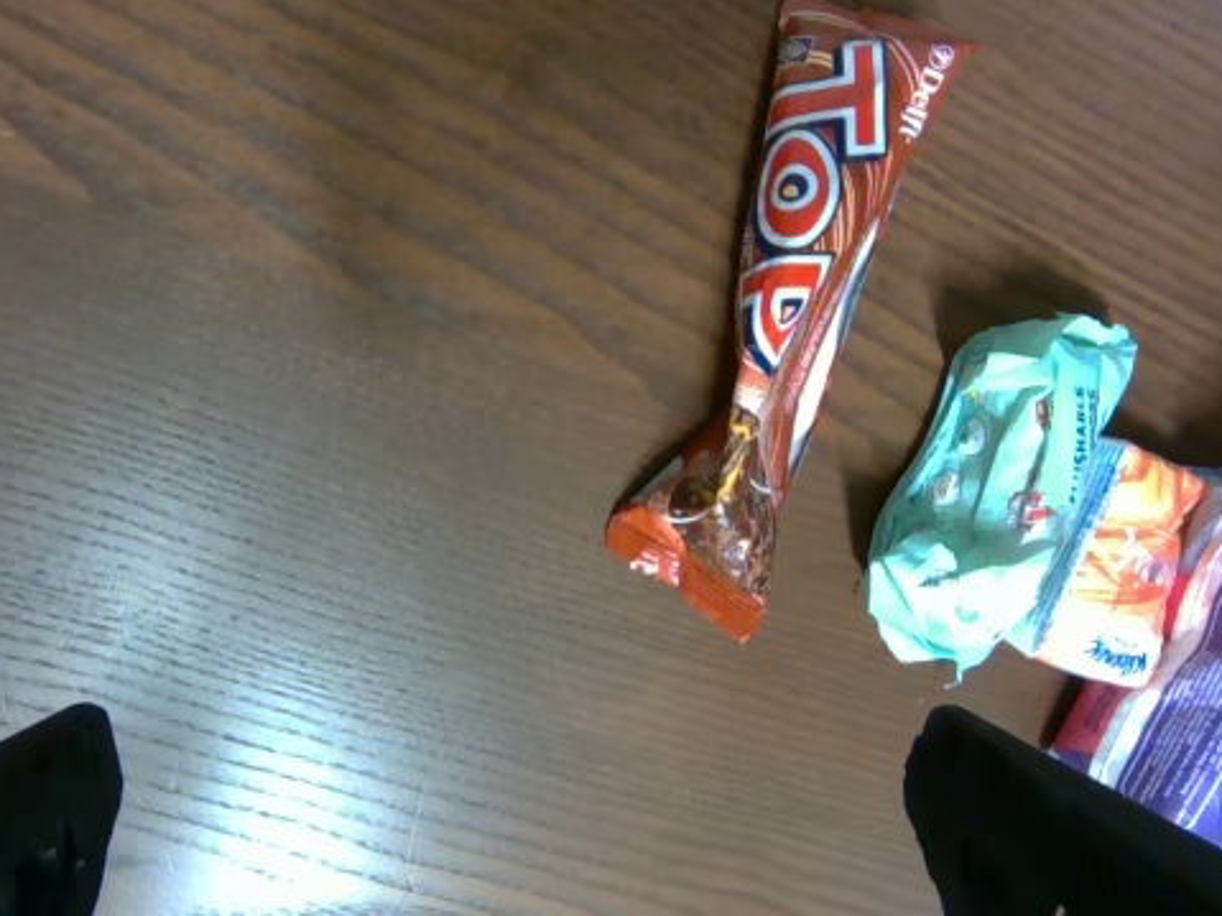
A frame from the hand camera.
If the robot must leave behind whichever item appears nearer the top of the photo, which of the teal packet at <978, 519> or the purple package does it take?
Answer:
The purple package.
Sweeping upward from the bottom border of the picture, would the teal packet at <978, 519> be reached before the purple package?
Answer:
No.
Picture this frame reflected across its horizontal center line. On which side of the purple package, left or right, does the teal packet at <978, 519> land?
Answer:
Left.
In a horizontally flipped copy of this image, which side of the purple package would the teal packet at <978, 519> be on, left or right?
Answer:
Right.
